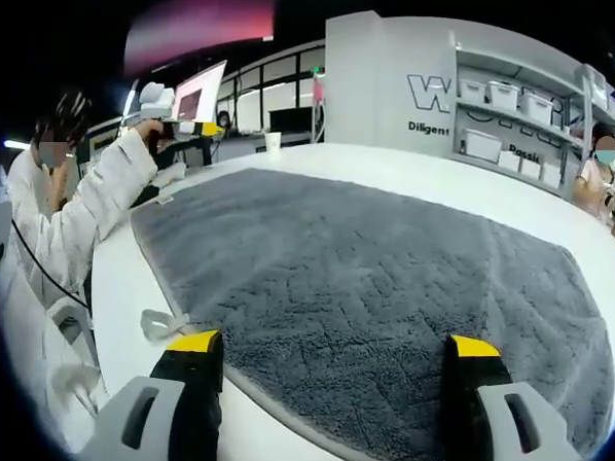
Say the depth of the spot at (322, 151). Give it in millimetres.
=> 851 millimetres.
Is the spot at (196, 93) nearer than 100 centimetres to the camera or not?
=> Yes.
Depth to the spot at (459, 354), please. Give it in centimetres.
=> 7.0 centimetres.
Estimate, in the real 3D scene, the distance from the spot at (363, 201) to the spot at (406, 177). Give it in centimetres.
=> 22.6 centimetres.
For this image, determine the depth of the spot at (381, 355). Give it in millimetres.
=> 98 millimetres.
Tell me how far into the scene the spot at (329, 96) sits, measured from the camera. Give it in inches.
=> 101.6 inches.
